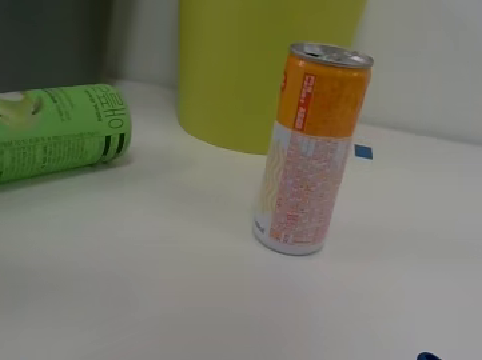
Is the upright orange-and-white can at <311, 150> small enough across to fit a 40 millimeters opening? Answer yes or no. no
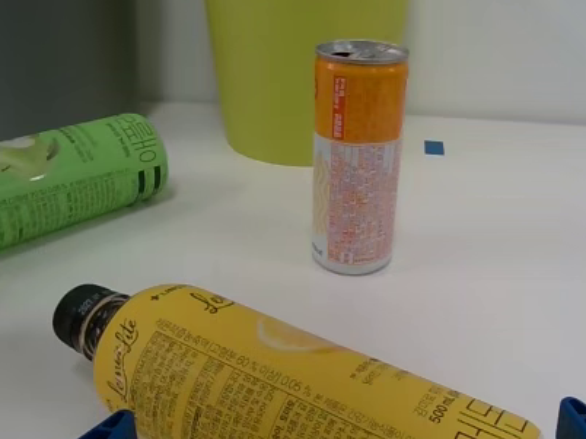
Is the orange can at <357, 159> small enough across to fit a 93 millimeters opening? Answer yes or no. yes
